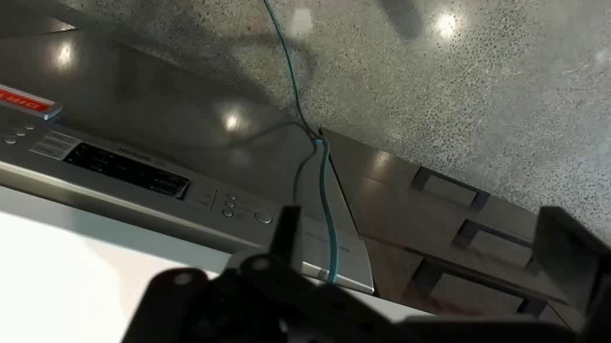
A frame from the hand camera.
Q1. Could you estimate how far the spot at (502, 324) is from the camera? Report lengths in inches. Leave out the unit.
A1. 3.6

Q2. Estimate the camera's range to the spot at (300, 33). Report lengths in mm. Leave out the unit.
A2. 1152

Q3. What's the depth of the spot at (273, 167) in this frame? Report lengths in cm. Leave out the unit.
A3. 72.4

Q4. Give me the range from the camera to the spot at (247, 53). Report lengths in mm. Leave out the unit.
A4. 1162

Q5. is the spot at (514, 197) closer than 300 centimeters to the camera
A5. yes

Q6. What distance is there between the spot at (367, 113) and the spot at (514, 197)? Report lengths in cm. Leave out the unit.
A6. 59.4

